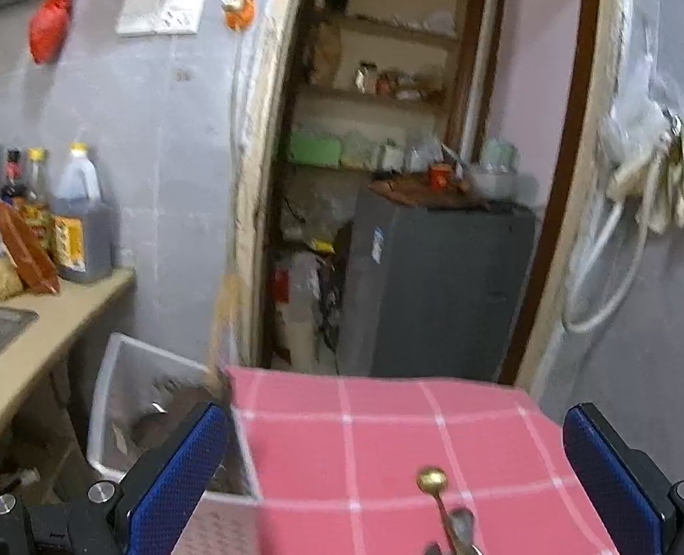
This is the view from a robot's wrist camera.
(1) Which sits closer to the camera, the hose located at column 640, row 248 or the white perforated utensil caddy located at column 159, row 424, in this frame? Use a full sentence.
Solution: Of the two, the hose located at column 640, row 248 and the white perforated utensil caddy located at column 159, row 424, the one nearest the camera is the white perforated utensil caddy.
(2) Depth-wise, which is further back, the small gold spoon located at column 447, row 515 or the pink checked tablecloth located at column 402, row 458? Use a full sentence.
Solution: Of the small gold spoon located at column 447, row 515 and the pink checked tablecloth located at column 402, row 458, the camera is farther from the pink checked tablecloth.
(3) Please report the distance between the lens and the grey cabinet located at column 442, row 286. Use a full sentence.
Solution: The camera sees the grey cabinet located at column 442, row 286 at a depth of 1.211 meters.
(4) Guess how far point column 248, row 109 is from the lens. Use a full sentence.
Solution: The range from the camera to point column 248, row 109 is 0.678 meters.
